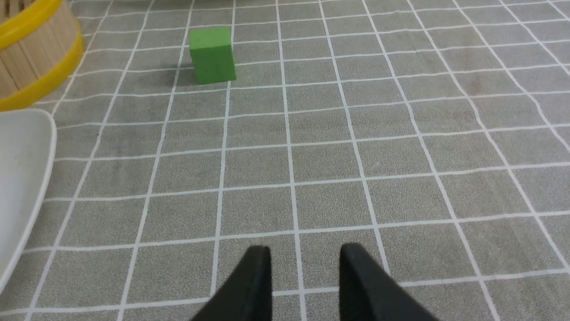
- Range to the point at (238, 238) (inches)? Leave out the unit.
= 10.2
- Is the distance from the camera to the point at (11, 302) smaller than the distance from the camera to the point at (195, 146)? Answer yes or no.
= yes
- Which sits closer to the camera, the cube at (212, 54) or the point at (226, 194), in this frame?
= point at (226, 194)
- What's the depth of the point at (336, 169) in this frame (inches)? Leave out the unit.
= 11.6
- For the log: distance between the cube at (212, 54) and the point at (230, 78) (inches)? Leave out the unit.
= 1.1
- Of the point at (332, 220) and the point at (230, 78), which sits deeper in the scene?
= point at (230, 78)
